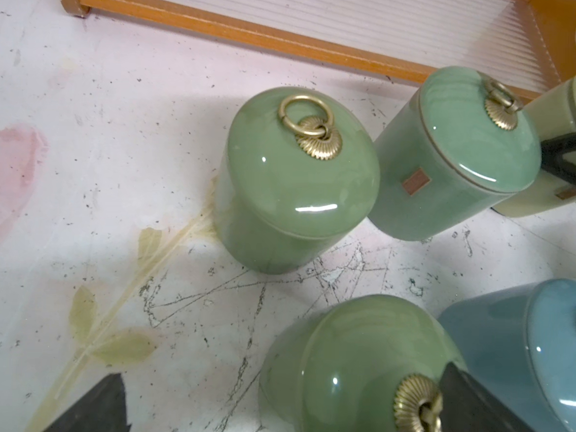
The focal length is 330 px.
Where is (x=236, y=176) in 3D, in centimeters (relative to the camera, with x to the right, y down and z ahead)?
(-2.2, -1.6, 13.7)

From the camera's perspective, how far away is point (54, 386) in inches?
6.10

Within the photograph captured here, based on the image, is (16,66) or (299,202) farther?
(16,66)

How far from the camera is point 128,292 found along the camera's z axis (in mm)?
178

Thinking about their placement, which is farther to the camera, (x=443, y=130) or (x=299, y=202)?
(x=443, y=130)

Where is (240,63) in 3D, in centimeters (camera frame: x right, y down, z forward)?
(-3.8, -11.4, 25.9)

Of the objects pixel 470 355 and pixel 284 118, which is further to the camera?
pixel 470 355

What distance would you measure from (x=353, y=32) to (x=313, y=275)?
22.0 cm

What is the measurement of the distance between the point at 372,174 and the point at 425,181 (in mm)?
51

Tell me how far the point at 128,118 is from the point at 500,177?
0.733ft

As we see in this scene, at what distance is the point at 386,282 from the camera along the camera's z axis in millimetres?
228

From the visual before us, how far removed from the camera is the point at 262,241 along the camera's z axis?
154 millimetres

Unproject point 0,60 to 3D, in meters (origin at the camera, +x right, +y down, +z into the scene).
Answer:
(-0.181, -0.092, 0.202)

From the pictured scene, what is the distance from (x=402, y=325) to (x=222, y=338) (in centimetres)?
10.1

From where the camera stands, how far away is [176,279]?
0.616 feet

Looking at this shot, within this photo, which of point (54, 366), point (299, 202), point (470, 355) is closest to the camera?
point (299, 202)

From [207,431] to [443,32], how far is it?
401 mm

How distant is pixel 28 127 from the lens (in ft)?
0.634

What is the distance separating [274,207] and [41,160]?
0.150 m

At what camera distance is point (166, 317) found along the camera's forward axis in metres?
0.179

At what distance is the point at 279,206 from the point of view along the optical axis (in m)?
0.135

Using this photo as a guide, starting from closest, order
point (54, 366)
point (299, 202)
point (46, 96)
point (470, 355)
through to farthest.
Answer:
point (299, 202)
point (54, 366)
point (470, 355)
point (46, 96)

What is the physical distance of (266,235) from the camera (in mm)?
148
